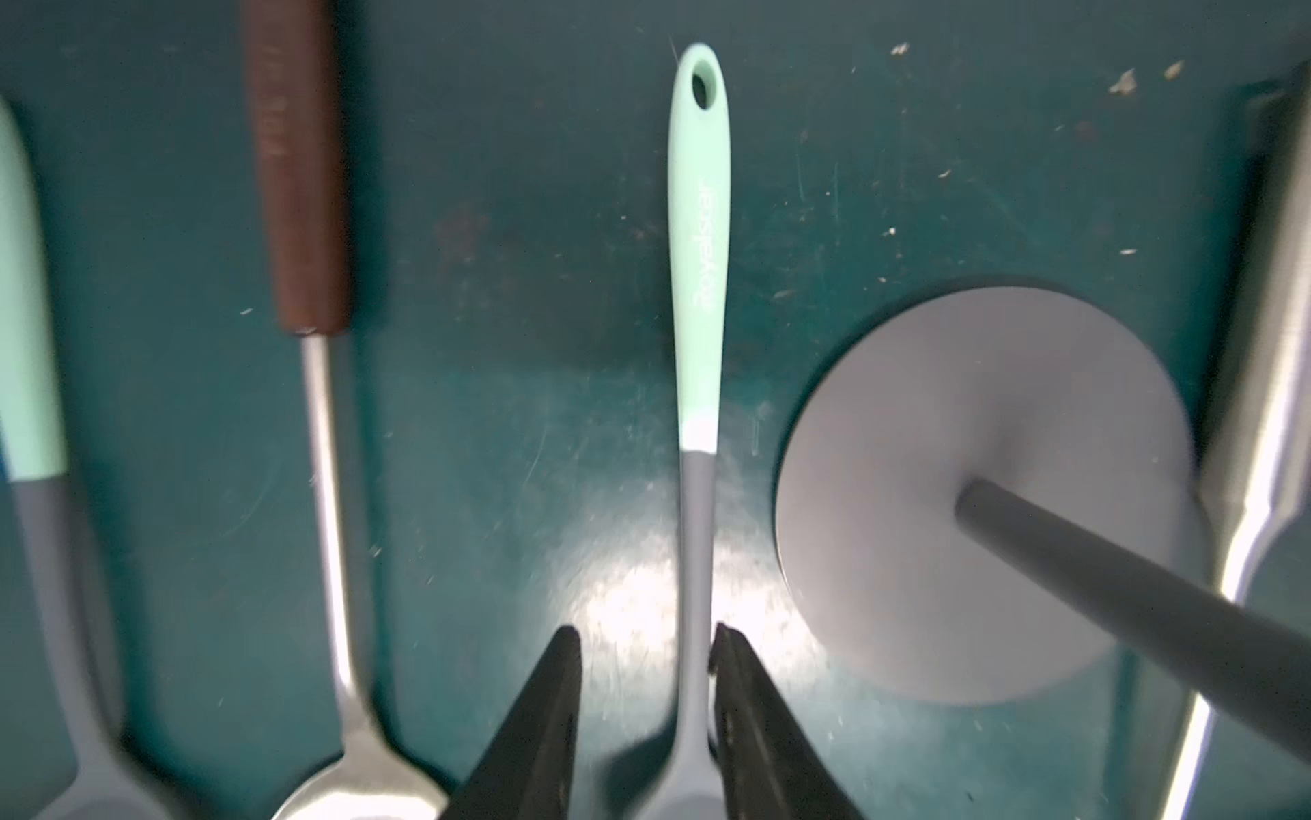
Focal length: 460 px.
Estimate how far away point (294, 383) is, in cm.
15.6
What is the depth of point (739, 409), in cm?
15.5
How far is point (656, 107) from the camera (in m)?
0.14
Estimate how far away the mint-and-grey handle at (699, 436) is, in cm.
14.7
